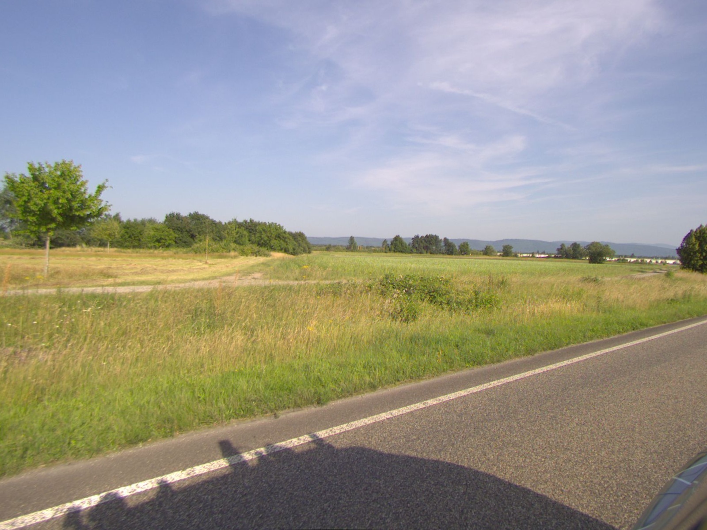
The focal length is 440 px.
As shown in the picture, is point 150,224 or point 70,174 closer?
point 70,174

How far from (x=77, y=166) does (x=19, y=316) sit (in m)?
12.9

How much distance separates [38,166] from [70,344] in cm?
1295

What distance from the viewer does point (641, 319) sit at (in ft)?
39.0

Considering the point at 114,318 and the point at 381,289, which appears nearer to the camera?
the point at 114,318

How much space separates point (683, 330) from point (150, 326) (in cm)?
1185

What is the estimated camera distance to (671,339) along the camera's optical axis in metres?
9.31

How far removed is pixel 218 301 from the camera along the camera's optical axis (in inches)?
420

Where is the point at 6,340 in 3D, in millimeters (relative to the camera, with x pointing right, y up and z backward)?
(-5627, -1179, -6871)

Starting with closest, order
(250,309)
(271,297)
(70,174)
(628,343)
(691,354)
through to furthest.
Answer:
(691,354) < (628,343) < (250,309) < (271,297) < (70,174)

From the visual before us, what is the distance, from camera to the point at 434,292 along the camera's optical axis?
14.7 m

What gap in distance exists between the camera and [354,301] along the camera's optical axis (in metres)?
12.6

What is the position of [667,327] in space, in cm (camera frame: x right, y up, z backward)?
(764, -148, -1110)

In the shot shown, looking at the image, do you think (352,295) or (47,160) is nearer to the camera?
(352,295)

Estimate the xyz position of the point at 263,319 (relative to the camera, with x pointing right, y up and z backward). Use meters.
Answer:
(-2.04, -1.18, -9.86)

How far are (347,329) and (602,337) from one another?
17.8 ft

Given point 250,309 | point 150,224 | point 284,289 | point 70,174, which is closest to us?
point 250,309

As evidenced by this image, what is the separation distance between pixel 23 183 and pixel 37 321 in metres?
11.3

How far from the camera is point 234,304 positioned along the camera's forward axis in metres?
10.1

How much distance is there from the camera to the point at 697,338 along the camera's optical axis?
31.4 ft

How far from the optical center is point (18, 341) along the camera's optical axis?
6994 mm

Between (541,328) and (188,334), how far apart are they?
7642 millimetres

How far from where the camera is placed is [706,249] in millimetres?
59558
